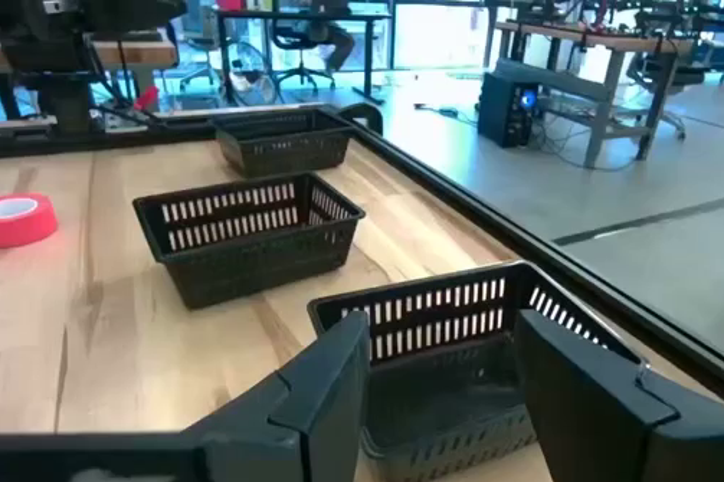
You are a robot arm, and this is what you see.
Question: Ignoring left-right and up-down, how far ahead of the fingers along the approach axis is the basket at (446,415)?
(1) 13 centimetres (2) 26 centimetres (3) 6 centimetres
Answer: 1

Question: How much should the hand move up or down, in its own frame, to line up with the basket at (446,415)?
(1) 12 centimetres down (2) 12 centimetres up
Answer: 1

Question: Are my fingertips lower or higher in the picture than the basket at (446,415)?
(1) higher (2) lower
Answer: 1

